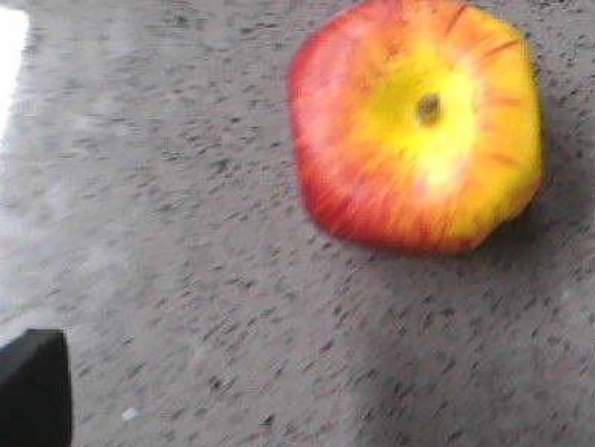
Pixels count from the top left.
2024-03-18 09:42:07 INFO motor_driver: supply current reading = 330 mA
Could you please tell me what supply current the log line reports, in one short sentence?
The log line reports a supply current of 330 mA.

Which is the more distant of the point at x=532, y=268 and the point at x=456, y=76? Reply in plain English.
Given the point at x=532, y=268 and the point at x=456, y=76, the farther one from the lens is the point at x=532, y=268.

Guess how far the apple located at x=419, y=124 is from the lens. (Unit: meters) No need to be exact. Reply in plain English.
The apple located at x=419, y=124 appears at a camera distance of 0.18 meters.

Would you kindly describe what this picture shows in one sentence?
A red and yellow apple rests on a speckled grey surface, with a dark object partly visible at the lower left edge.

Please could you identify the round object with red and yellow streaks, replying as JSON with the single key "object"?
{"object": "apple"}

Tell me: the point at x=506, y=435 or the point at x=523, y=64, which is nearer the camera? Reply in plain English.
In this photo, of the point at x=506, y=435 and the point at x=523, y=64, the one closer to the camera is the point at x=523, y=64.

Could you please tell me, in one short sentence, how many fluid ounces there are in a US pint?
There are 16 US fluid ounces in a US pint.

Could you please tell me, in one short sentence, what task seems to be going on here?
The gripper may be getting ready to pick up an apple, though it isn't holding it yet.

